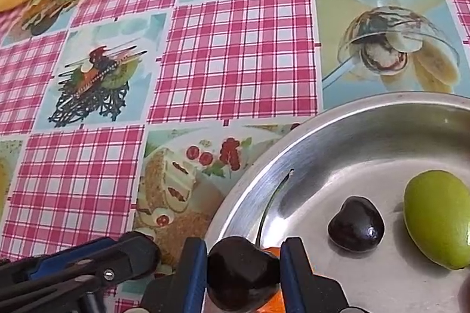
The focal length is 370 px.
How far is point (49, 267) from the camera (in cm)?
16.8
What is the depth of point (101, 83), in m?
0.301
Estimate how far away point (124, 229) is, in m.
0.234
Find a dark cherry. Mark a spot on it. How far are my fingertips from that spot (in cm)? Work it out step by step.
Where the fingertips would meet: at (242, 251), depth ≈ 12.9 cm
Dark cherry: at (356, 227), depth ≈ 18.1 cm
Ahead = object depth − fingertip depth = 18.1 − 12.9 = 5.2 cm
Right of the fingertips ≈ 6.0 cm
Down from the fingertips ≈ 0.3 cm
Straight-line distance = √(ahead² + right² + down²) = √(5.2² + 6.0² + 0.3²) = 7.9 cm
